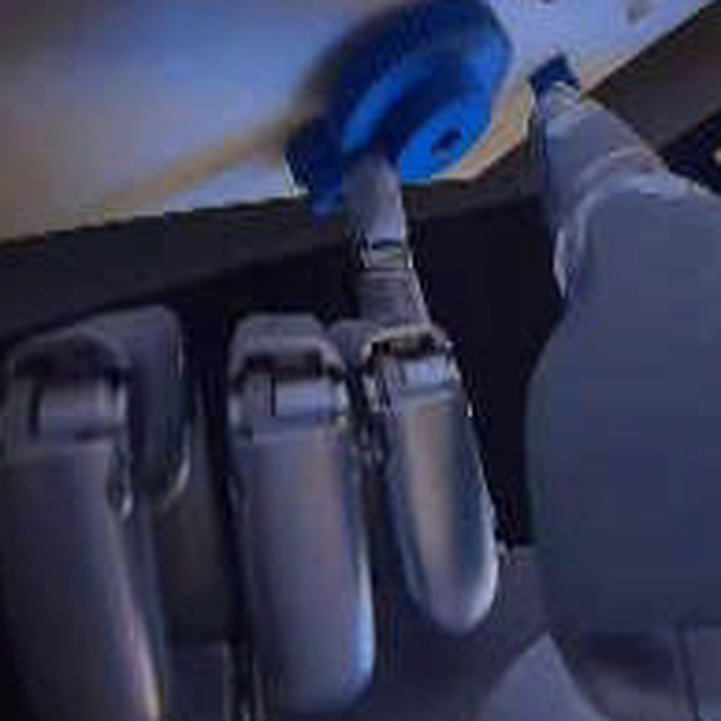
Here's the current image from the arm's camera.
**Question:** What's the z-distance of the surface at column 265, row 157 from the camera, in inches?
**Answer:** 6.5

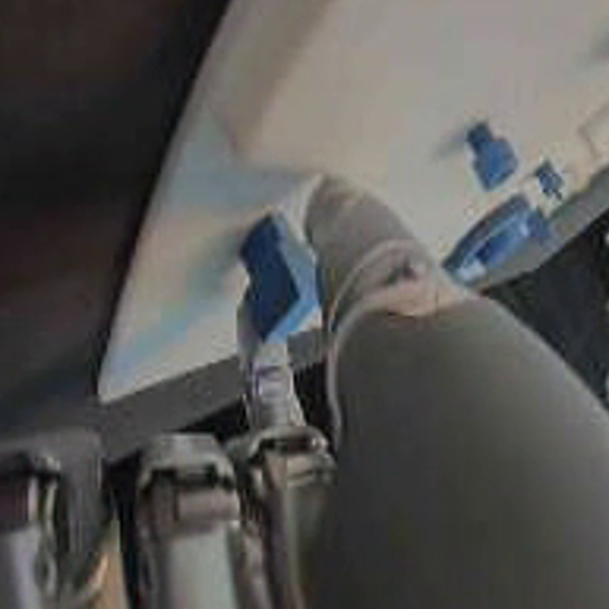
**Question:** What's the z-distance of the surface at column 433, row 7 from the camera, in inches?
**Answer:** 2.7

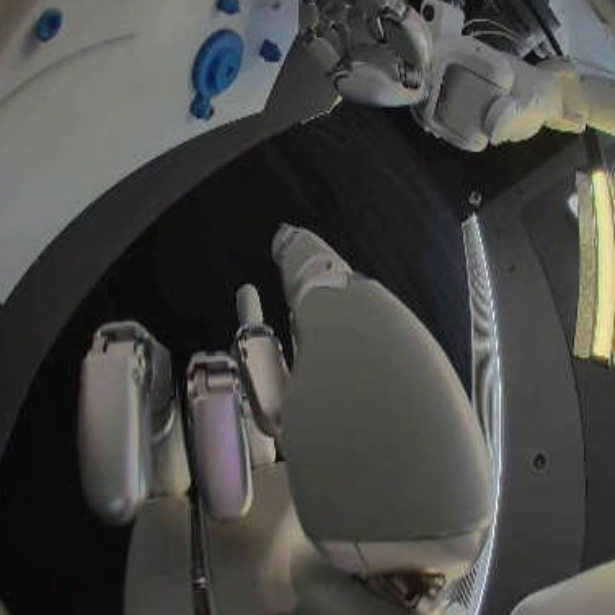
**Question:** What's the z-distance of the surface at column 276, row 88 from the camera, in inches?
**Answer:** 12.3

